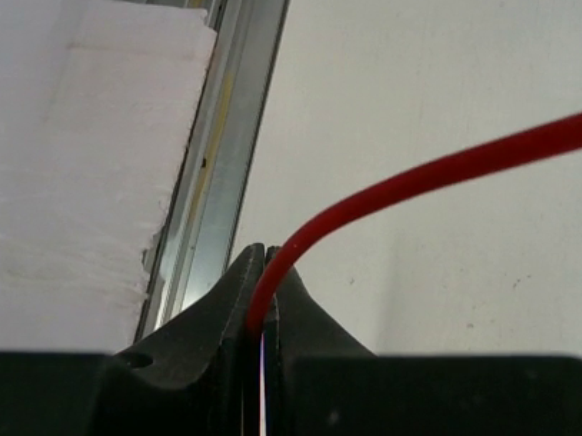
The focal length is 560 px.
Q: Find the depth of point x=549, y=32. Say it as you would aloud.
A: Thirty-four centimetres.
Q: In this picture, how far from the camera is point x=67, y=92? Say it as you would aloud.
A: Thirty-six centimetres.
Q: What's the distance from my viewpoint to point x=95, y=342? Say it as you would aloud.
A: Thirty-one centimetres.
Q: What's the spatial distance between point x=495, y=350 and point x=236, y=120? Say it as you would aloud.
A: Twenty centimetres.
Q: Estimate the camera's range to point x=17, y=60. Say it as you would aloud.
A: Thirty-eight centimetres.
Q: Which is closest to the camera between point x=495, y=350 and point x=295, y=50?
A: Point x=495, y=350.
Q: Give the 3D distance separating point x=67, y=92 and point x=549, y=32. Say it as you would aloud.
A: Thirty-one centimetres.
Q: Point x=236, y=120: more than 80 centimetres from the lens or not? Write 1 for yes and 0 for no.
A: 0
